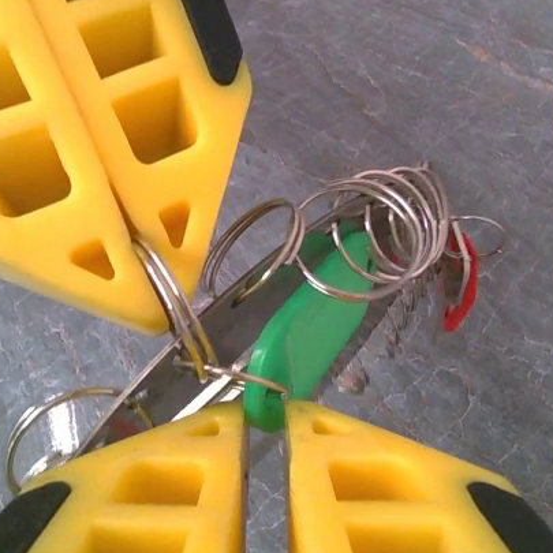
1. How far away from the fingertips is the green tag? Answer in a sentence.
The Euclidean distance from the gripper fingertips to the green tag is 1.7 centimeters.
